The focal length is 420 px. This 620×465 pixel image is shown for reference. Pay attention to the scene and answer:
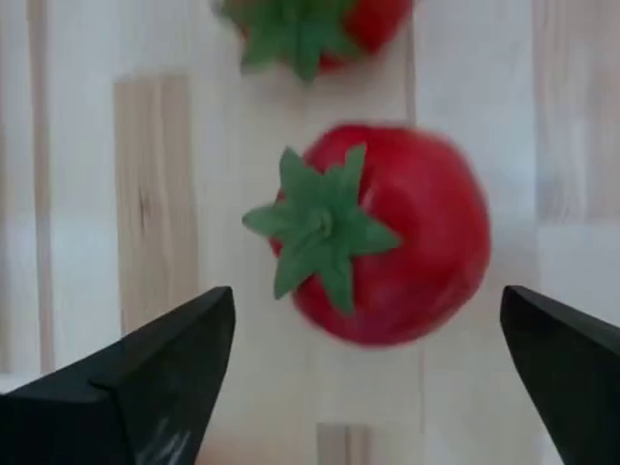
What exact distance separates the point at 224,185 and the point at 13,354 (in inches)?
5.38

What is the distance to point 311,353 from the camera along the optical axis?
0.17 m

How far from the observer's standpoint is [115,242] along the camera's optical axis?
0.640 feet

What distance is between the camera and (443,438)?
16.0 cm

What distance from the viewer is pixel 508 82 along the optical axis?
15.4cm

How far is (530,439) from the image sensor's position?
0.15 m

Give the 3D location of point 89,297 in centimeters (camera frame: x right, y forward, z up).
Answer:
(-10.2, 19.8, -3.0)

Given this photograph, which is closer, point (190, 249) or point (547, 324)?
point (547, 324)

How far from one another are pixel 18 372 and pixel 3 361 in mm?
10

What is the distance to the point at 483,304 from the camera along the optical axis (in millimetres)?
156

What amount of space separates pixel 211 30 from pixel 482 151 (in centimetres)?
12.5

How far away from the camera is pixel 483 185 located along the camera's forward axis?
156mm

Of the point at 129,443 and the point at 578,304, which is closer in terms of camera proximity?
the point at 129,443

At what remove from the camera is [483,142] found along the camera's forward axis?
0.16m

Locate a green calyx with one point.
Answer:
(382,233)

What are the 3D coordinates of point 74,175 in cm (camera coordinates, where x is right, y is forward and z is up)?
(-11.0, 20.0, 2.7)

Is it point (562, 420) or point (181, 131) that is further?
point (181, 131)
